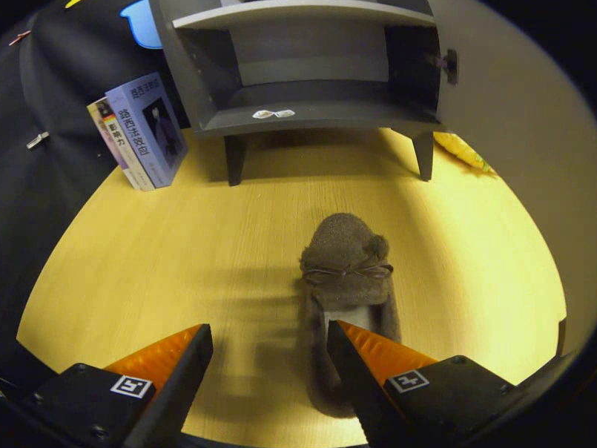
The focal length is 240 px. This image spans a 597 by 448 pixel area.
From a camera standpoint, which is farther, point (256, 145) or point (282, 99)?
point (256, 145)

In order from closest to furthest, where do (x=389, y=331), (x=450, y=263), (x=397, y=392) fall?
(x=397, y=392)
(x=389, y=331)
(x=450, y=263)

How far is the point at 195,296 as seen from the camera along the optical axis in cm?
26.3

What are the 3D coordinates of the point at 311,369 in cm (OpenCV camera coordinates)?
(1.7, 16.1, 19.8)

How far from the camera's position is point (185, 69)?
0.23 metres

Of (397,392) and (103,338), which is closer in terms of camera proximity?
(397,392)

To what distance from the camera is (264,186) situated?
400 millimetres

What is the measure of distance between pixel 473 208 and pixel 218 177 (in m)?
0.46

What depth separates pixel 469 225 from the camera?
1.023ft

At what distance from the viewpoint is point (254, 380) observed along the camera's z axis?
19.0cm

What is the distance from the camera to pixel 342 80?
469 millimetres

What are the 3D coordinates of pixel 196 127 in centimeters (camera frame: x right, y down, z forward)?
(-14.3, -16.2, 30.3)

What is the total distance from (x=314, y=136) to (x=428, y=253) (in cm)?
37.2

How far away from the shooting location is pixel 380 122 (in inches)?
11.86

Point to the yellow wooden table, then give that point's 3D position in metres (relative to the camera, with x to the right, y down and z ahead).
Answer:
(159, 262), at (-0.197, 0.063, 0.302)

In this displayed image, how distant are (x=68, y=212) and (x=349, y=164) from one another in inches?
41.58

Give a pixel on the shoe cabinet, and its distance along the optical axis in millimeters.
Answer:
(300, 47), 414 millimeters

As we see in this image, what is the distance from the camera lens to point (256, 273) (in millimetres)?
283

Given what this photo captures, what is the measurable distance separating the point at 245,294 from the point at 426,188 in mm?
344
